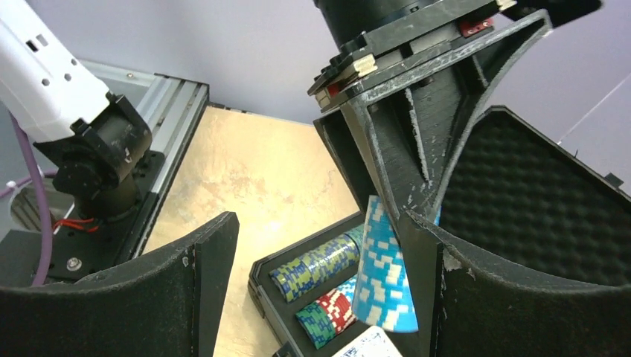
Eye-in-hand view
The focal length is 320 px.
Is the separation between the surface at [99, 160] and the camera under 20 cm? -> No
Is the separation between the surface at [525, 98] and the camera under 30 cm? -> No
Is the separation between the surface at [430, 113] and the camera under 30 cm? -> Yes
